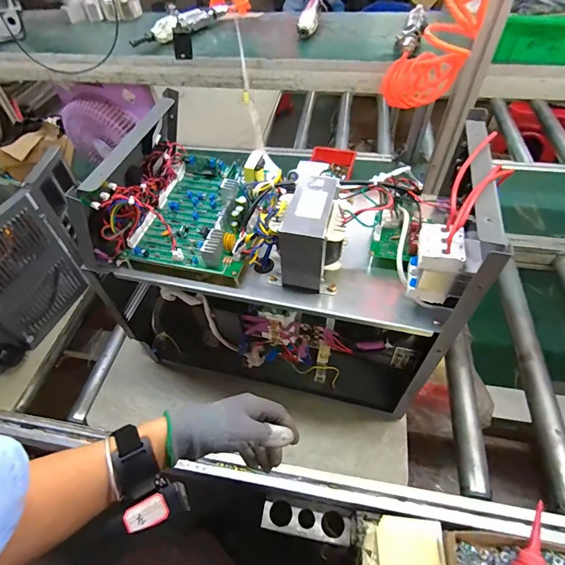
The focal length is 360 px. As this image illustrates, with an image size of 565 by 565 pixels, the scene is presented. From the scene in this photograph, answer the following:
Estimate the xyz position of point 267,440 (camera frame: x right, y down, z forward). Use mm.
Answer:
(-16, 170, 386)

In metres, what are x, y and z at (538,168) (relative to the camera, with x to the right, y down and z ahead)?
(0.774, -0.343, 1.119)

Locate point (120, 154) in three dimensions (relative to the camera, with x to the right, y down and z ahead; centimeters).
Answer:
(-21.1, -16.6, 46.9)

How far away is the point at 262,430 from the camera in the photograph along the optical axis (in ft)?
1.259

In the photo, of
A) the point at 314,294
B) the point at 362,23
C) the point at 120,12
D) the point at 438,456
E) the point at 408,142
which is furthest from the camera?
the point at 438,456

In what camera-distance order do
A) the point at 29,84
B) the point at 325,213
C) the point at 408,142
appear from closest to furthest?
the point at 325,213 < the point at 408,142 < the point at 29,84

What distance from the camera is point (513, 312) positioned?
84.4 cm

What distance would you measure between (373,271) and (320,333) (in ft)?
0.429

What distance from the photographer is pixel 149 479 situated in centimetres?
34.4

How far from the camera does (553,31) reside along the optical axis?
64.3 cm

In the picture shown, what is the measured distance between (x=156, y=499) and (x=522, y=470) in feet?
4.098

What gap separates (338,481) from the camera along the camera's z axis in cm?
61.0

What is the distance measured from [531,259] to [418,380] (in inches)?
26.19

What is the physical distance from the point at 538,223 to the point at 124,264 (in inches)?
40.10

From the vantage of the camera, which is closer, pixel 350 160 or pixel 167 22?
pixel 167 22

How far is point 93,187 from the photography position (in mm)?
442

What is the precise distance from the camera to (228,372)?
744 millimetres

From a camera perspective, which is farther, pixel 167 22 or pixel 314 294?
pixel 167 22

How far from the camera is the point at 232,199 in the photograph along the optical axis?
0.544m

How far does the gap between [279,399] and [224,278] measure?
0.990ft

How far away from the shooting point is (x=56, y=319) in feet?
2.722

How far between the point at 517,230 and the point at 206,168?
0.809m

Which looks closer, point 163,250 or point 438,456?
point 163,250
